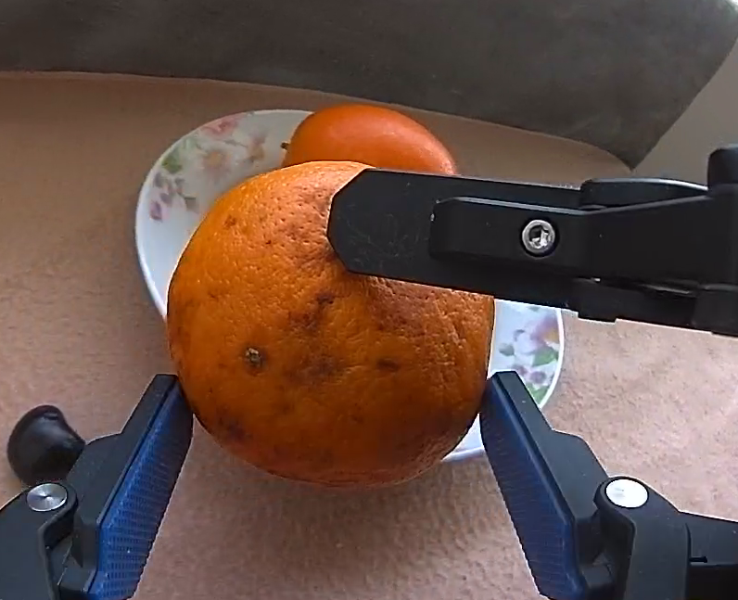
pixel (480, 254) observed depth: 82 mm.
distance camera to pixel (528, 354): 228 mm.
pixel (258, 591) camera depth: 153 mm.
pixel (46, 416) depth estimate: 143 mm.
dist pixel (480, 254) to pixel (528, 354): 157 mm.
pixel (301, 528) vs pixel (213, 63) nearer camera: Pixel (301, 528).
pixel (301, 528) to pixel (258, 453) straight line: 78 mm.
